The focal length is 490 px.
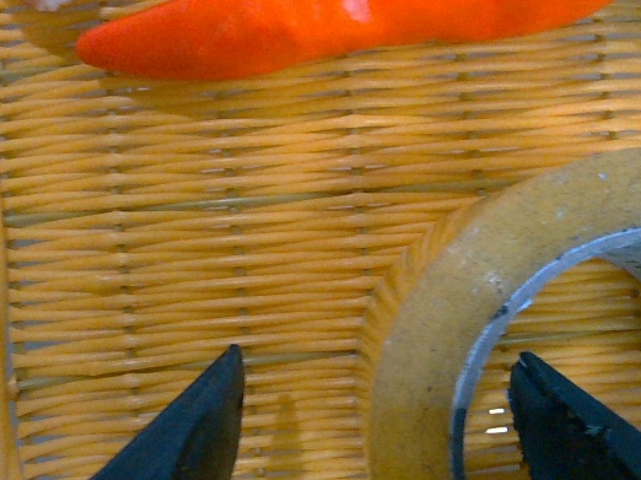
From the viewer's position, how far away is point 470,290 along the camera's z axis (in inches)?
3.25

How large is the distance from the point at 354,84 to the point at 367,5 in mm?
25

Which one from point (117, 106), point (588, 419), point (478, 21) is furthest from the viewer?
point (117, 106)

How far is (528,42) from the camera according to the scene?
13.9 cm

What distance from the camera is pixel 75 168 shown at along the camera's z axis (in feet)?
0.46

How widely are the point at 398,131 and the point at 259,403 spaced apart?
8.4cm

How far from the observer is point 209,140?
0.14m

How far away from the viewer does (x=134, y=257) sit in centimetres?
13.6

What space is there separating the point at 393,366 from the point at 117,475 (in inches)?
1.76

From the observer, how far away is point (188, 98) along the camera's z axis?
0.14 metres

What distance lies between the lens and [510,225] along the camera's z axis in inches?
3.29

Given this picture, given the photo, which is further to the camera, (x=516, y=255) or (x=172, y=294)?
(x=172, y=294)

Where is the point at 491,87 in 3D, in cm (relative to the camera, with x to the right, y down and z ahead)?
(4.8, -4.3, 13.8)

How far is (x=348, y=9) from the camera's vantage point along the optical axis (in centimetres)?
11.8

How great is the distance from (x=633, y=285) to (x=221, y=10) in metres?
0.13

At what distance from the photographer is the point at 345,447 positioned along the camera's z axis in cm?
12.9

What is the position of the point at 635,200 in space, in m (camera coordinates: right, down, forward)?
(0.055, -0.007, 0.084)

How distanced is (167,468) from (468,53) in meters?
0.13

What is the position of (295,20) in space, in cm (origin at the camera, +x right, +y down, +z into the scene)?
(-0.6, -5.2, 11.9)

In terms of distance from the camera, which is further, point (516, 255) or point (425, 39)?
point (425, 39)

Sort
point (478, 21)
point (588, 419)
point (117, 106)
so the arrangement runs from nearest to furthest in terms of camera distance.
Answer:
point (588, 419) → point (478, 21) → point (117, 106)

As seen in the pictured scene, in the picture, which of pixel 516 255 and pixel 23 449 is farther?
pixel 23 449
